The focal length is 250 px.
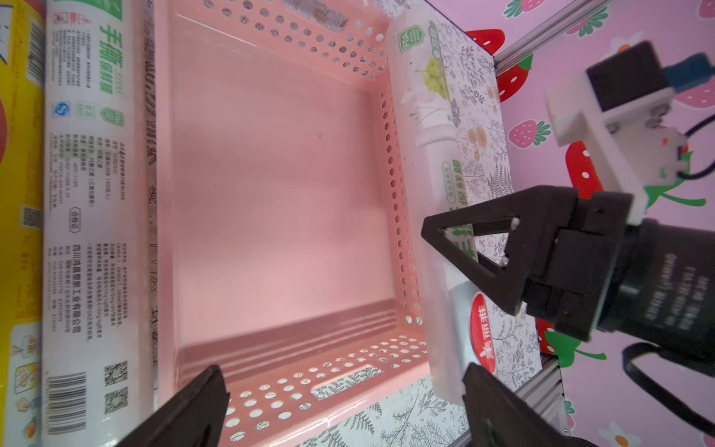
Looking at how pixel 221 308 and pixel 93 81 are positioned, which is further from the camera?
pixel 221 308

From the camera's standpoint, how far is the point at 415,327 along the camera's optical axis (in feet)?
0.962

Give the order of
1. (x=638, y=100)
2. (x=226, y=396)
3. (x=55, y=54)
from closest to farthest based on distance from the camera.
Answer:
(x=226, y=396)
(x=638, y=100)
(x=55, y=54)

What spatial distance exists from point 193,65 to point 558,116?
0.962ft

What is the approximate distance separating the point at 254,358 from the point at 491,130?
61.2 cm

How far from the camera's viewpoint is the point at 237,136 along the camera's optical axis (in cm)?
24.3

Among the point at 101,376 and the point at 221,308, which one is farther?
the point at 221,308

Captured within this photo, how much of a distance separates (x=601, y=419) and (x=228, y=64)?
0.864 m

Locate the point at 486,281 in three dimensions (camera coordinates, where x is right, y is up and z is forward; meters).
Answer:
(0.081, -0.029, 0.147)

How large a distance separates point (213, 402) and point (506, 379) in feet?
1.745

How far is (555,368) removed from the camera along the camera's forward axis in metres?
0.570

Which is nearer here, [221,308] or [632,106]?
[632,106]

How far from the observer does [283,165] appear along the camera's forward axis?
26.5 centimetres

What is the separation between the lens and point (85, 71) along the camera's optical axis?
0.502ft

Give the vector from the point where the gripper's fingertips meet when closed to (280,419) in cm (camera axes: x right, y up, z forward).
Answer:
(-4.6, -6.7, 7.1)

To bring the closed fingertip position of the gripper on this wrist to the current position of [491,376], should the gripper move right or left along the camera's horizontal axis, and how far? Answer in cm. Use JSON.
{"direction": "right", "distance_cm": 4.8}

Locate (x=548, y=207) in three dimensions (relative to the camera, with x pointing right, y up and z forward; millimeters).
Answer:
(99, 11, 125)

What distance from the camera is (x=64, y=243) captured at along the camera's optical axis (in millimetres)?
140

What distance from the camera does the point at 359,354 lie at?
24.9 cm

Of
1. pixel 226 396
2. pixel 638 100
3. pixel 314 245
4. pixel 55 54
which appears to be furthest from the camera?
pixel 314 245

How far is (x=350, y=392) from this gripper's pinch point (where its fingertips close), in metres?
0.114

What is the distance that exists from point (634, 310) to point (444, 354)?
105mm

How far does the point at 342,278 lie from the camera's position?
285 mm

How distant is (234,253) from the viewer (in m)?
0.227

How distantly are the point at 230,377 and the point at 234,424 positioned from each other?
0.055 m

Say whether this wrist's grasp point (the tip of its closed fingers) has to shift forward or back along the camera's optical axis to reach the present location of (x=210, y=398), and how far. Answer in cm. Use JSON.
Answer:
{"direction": "back", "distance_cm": 1.9}

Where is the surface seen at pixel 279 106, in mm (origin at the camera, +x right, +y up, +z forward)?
(-76, 126, 273)
